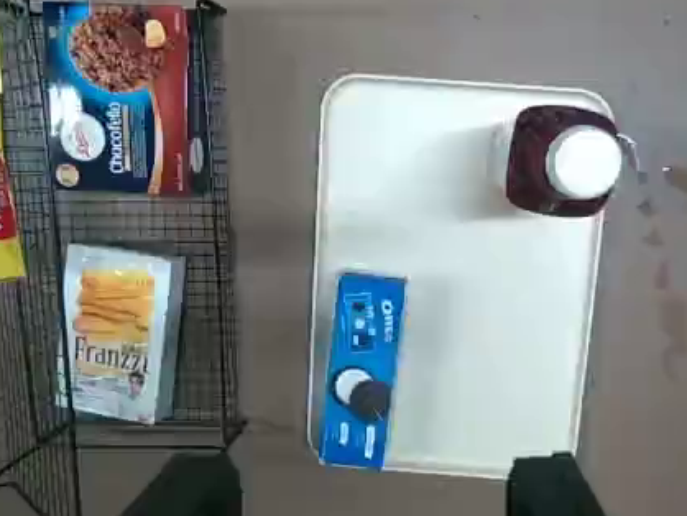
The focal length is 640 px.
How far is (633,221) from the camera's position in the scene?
57.4 cm

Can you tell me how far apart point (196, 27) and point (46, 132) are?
14.9cm

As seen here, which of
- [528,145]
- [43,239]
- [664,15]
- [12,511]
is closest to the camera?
[528,145]

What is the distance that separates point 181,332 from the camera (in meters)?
0.653

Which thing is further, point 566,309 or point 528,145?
point 566,309

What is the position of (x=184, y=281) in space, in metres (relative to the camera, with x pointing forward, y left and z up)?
(0.633, 0.151, -0.023)

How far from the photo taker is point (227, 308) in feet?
2.112

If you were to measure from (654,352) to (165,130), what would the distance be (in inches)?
19.55

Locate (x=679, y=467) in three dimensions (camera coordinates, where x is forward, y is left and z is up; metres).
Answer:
(0.602, -0.339, -0.212)

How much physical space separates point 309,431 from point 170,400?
0.457 ft

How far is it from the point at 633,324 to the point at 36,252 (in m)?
0.585

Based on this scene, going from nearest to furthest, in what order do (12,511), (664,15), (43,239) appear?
(664,15), (43,239), (12,511)

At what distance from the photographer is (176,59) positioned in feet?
1.809

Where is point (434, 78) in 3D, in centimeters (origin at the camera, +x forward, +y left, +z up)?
(58.2, -8.4, 16.6)

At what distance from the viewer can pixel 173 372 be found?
25.03 inches

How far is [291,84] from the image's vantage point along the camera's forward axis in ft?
1.973

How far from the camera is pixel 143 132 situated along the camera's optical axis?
22.19 inches

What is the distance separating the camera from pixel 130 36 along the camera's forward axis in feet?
1.809

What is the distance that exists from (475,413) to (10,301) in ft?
1.563

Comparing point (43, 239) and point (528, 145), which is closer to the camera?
point (528, 145)

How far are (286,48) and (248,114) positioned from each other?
2.75 inches

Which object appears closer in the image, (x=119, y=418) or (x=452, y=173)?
(x=452, y=173)

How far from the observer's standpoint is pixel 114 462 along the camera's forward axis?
2.242 feet
